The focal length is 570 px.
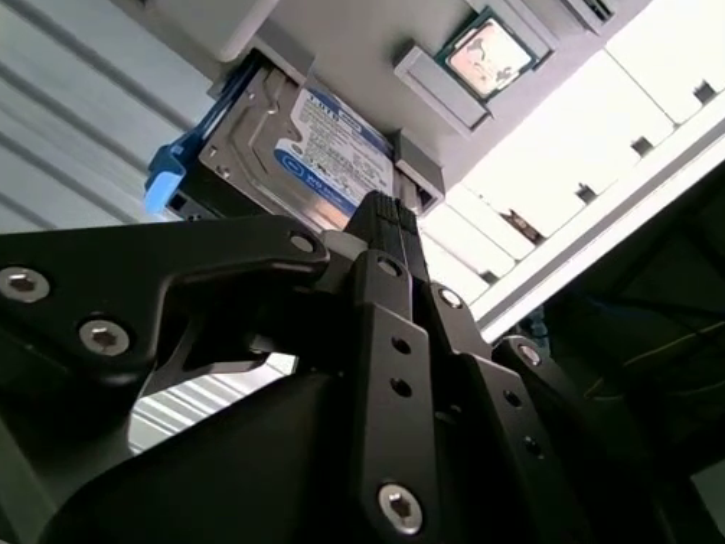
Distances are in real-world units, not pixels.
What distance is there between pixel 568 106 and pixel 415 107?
0.282ft

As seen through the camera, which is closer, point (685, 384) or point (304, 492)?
point (304, 492)

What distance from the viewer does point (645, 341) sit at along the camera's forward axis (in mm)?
1415

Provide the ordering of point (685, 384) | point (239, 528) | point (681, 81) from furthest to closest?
1. point (685, 384)
2. point (681, 81)
3. point (239, 528)

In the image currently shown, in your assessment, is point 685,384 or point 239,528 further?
point 685,384

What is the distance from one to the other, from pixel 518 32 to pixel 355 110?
0.302 ft

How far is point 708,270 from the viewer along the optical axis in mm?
1289

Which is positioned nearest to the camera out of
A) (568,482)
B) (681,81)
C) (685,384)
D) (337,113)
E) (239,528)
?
(239,528)

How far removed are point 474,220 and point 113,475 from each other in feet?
1.046

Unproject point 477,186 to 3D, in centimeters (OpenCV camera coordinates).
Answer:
(7.0, -5.1, 34.6)

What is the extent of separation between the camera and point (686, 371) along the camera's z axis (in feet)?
4.812

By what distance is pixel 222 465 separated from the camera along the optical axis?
0.068m

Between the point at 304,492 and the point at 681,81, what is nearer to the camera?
the point at 304,492

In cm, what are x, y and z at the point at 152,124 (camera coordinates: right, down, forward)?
(-12.3, -8.6, 33.0)

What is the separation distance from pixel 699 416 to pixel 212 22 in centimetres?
175.5

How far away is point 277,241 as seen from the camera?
0.363 feet

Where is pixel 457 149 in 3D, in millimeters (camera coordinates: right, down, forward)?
(54, -70, 325)

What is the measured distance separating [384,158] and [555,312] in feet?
3.882

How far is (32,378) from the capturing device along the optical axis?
6.7 cm

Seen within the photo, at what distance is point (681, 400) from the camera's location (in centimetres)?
152.2

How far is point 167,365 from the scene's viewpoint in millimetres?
93

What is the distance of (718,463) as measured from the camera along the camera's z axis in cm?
148.8
